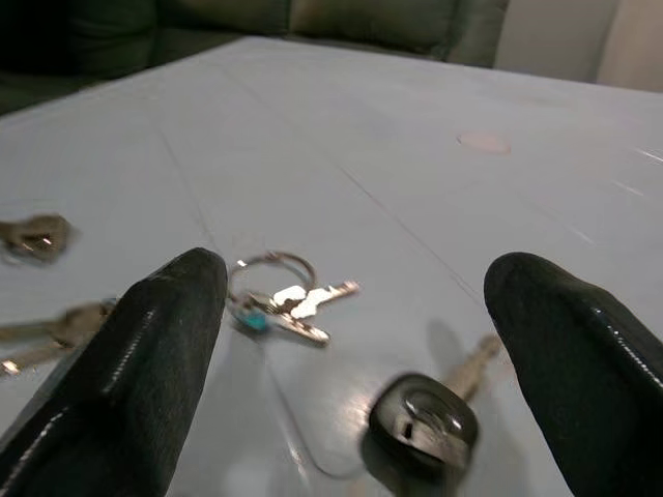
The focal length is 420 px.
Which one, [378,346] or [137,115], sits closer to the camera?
[378,346]

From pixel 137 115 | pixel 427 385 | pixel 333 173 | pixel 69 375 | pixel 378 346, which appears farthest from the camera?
pixel 137 115

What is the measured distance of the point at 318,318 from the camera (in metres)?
0.17

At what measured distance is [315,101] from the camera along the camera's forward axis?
0.45 meters

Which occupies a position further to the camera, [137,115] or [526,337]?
[137,115]

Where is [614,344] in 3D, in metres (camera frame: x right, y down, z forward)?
(0.044, 0.016, 0.063)

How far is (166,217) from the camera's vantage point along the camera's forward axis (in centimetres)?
22.4

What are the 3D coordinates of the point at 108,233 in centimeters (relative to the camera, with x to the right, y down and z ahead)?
(-11.0, -0.4, 20.5)

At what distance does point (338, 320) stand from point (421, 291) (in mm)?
45

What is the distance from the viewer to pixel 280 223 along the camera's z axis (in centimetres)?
23.0

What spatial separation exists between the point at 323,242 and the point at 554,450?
0.505 ft

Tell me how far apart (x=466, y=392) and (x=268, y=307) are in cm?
8.2

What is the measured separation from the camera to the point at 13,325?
0.15m

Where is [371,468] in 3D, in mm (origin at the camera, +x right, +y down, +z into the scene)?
(12, 67, 121)

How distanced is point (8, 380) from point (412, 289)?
156 millimetres

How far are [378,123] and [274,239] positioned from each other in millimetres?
229

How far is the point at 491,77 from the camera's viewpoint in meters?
0.66

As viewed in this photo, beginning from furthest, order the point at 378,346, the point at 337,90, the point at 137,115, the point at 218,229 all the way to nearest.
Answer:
the point at 337,90 → the point at 137,115 → the point at 218,229 → the point at 378,346

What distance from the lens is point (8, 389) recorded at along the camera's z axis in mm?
131

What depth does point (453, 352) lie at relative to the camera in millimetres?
161

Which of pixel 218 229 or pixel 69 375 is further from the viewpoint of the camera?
pixel 218 229

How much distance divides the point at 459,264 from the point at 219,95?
326 millimetres

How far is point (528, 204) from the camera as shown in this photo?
281 mm
